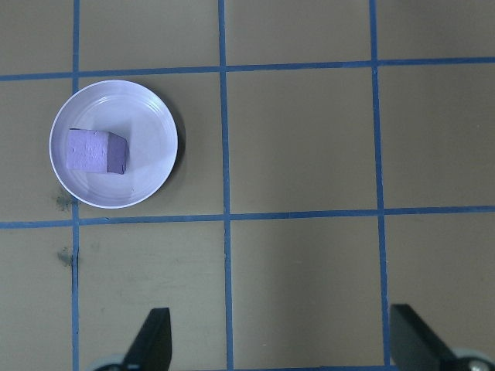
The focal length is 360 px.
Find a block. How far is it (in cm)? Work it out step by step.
Position in the image: (94, 151)
Opposite edges: (68, 149), (127, 155)
Span in pixels = sqrt((127 - 68)^2 + (155 - 149)^2) = 59 px
Real span ≈ 8.4 cm
Distance = focal length * real span / span in pixels = 360 * 8.4 / 59 = 51.3 cm
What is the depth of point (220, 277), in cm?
55.7
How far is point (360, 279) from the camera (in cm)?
55.2
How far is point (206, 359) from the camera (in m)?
0.549
